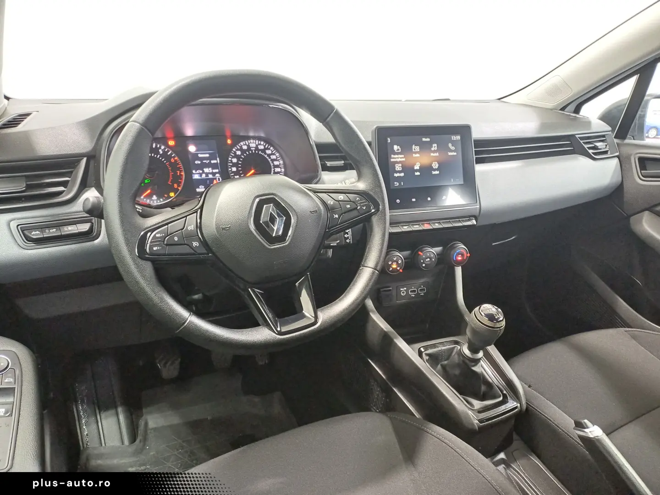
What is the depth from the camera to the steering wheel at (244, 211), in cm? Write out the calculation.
Opposite edges: (102, 211), (388, 211)
Real size parallel to the image plane ≈ 37.7 cm
Apparent size = 388 - 102 = 286 px
Focal length ≈ 480 px
Distance from the camera = focal length · real size / apparent size = 480 · 37.7 / 286 = 63.3 cm
